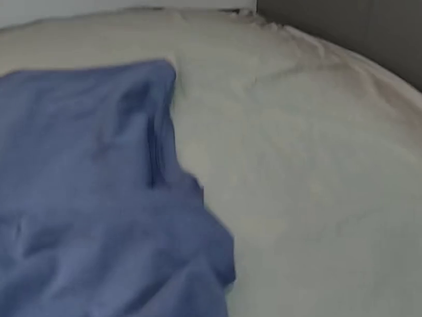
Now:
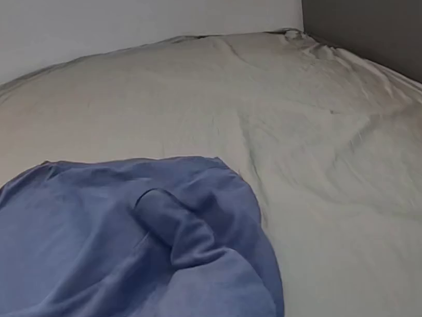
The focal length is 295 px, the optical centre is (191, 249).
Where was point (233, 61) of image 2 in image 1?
[181, 24]
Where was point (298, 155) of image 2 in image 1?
[222, 78]
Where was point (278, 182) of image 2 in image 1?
[199, 91]
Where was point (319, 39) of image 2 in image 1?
[269, 18]
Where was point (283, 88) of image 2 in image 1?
[221, 42]
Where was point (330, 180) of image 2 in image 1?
[247, 93]
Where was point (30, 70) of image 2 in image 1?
out of view
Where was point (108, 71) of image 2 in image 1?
[64, 29]
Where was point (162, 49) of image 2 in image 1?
[118, 15]
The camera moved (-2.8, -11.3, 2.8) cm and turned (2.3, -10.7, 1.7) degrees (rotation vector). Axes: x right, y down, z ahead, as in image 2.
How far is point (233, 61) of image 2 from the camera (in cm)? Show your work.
Match in image 1: (181, 24)
Lens distortion: too large to triangulate
Depth by eye ≈ 66.4 cm
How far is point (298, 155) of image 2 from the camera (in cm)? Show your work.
Match in image 1: (222, 78)
Lens distortion: too large to triangulate
Depth by eye ≈ 34.2 cm
